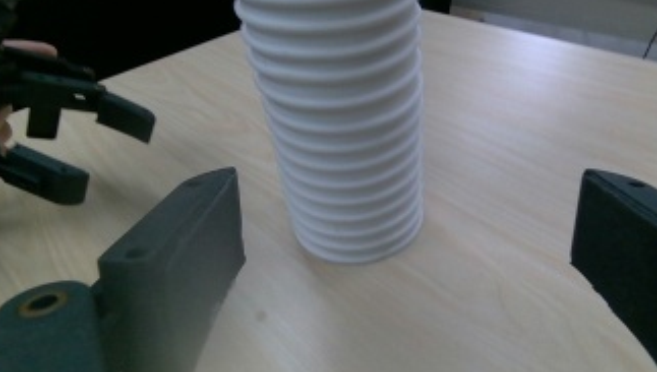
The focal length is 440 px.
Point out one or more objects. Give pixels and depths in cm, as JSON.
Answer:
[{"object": "ribbed column", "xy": [332, 92], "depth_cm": 19.7}]

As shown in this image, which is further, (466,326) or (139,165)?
(139,165)

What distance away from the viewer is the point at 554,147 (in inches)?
12.93

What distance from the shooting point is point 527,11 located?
5.093ft

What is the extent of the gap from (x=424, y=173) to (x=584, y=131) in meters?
0.143

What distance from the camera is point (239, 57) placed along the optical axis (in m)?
0.535

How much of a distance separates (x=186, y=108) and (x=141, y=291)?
0.409 metres

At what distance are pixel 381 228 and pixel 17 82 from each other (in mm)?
243

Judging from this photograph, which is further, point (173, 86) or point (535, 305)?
point (173, 86)

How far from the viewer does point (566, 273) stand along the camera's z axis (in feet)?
0.783

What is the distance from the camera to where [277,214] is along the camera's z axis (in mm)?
310

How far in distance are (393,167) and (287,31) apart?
0.090m

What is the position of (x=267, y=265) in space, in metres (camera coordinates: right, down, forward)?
(-0.036, 0.048, 0.275)

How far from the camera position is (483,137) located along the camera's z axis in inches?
13.82

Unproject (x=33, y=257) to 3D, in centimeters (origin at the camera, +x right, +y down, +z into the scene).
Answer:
(-19.3, 4.6, 31.0)

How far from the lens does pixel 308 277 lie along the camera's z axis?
0.863 feet

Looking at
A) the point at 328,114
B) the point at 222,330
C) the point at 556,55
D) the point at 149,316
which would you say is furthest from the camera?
the point at 556,55

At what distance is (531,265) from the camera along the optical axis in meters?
0.247
